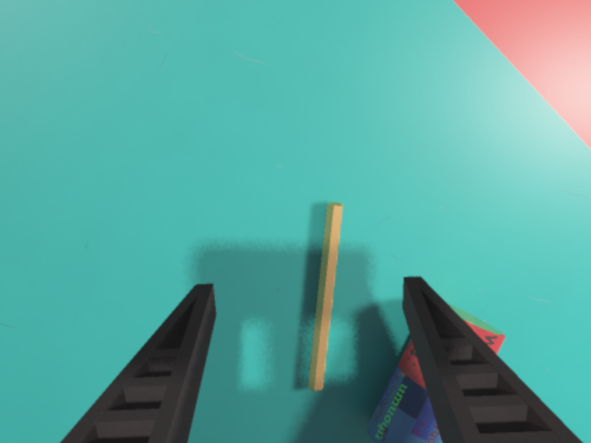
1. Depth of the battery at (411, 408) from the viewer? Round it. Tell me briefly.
It's 23 cm away.
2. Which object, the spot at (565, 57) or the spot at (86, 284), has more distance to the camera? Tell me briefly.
The more distant is the spot at (565, 57).
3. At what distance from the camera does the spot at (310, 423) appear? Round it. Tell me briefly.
25 cm.
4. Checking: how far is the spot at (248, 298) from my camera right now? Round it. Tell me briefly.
The spot at (248, 298) sits about 23 cm away.
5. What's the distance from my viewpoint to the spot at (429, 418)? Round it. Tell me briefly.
Roughly 23 cm.
